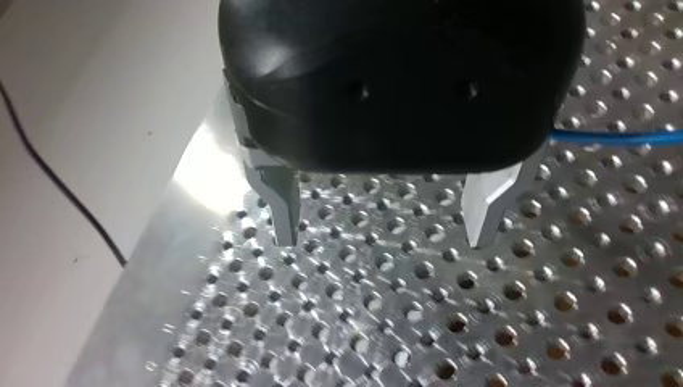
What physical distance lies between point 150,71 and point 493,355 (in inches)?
61.26

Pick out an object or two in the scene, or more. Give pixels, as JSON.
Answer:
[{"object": "cable", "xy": [620, 136]}]

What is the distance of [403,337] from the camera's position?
21.9 centimetres

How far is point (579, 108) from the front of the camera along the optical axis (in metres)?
0.245

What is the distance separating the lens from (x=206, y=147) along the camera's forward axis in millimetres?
316

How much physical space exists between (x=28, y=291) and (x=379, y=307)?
3.077 ft

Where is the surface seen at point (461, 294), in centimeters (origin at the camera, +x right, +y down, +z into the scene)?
(5.2, 4.1, 22.0)

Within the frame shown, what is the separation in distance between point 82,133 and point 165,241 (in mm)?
1390

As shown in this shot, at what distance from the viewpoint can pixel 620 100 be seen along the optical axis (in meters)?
0.240

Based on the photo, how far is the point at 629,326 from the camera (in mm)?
194

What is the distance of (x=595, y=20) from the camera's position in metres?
0.267

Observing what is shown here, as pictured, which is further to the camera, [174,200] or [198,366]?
[174,200]

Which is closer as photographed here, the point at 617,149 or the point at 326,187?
the point at 617,149

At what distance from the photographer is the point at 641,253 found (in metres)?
0.205

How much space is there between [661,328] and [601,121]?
3.93 inches

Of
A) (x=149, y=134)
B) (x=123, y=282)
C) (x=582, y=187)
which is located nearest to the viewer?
(x=582, y=187)

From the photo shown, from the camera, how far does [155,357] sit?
0.254 meters

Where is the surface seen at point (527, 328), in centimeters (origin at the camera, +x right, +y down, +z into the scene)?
(7.6, 5.2, 20.6)
